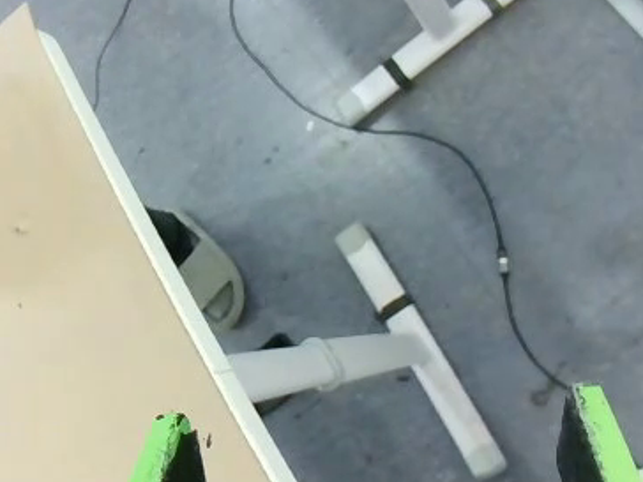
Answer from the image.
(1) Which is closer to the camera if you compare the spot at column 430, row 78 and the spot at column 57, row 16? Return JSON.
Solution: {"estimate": "spot at column 430, row 78"}
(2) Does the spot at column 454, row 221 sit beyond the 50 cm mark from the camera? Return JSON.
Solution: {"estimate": true}
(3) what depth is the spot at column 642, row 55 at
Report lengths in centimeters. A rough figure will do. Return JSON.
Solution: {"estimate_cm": 96}
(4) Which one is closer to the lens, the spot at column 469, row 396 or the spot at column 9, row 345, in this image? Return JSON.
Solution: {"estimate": "spot at column 9, row 345"}
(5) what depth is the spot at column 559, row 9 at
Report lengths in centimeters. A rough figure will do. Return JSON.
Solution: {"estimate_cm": 102}
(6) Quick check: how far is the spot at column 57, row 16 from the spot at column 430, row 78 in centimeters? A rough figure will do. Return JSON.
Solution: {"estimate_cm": 106}
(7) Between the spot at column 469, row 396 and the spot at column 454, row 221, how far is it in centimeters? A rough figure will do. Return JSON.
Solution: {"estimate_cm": 29}
